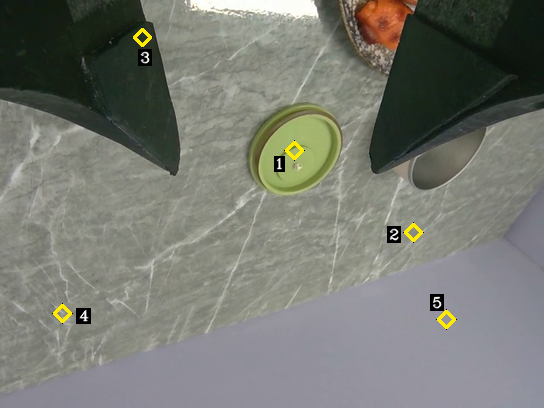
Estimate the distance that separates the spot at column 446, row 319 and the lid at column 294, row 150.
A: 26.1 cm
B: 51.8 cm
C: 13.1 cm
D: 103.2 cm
B: 51.8 cm
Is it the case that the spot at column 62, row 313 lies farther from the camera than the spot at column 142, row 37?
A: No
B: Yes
B: Yes
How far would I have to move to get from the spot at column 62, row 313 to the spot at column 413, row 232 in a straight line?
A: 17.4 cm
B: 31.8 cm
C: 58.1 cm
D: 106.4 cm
C: 58.1 cm
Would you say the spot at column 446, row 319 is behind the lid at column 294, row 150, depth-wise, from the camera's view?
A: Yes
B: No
A: Yes
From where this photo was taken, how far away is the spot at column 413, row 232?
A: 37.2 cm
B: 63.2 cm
B: 63.2 cm
